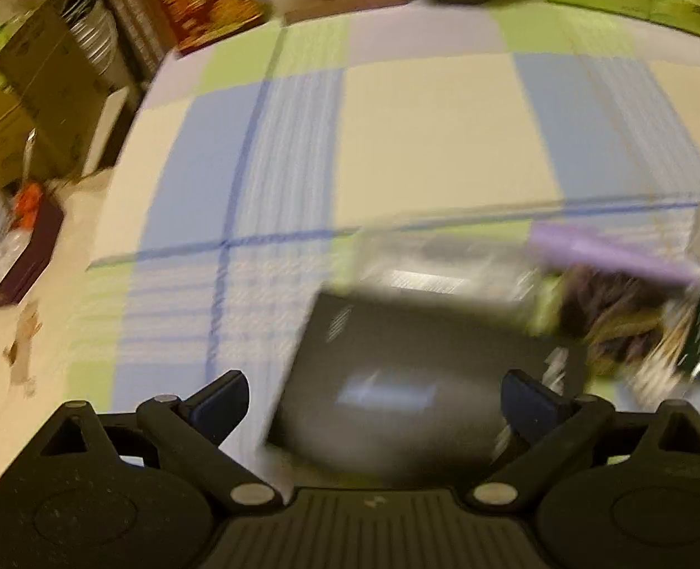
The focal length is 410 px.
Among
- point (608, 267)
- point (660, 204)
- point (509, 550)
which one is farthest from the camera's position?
point (660, 204)

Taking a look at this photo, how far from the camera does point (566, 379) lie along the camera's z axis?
15.0 cm

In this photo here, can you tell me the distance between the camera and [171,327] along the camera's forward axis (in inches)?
9.70

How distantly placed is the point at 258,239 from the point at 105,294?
0.13m

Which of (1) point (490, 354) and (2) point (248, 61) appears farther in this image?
(2) point (248, 61)

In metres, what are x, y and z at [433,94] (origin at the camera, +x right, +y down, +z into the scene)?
(0.063, -0.149, 0.295)

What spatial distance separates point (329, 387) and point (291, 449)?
0.03 metres

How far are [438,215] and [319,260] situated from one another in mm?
77

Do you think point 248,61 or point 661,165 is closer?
point 661,165

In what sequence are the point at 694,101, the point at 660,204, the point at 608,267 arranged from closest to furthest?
the point at 608,267 < the point at 660,204 < the point at 694,101

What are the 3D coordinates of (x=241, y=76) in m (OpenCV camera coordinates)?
(-0.105, -0.196, 0.349)

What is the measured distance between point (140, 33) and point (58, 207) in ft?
2.73

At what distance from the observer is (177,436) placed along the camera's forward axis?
7.9cm

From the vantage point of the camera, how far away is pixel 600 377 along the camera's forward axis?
185mm

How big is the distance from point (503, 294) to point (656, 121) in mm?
242

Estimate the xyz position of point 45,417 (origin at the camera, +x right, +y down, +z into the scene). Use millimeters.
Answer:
(-526, 228, 542)

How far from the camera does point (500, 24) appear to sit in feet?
1.08

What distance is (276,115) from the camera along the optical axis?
1.029 ft

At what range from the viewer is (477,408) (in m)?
0.15

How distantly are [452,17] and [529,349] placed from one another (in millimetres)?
348

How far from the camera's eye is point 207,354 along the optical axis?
23.4 centimetres

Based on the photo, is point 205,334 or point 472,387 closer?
point 472,387

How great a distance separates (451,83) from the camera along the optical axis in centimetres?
29.8
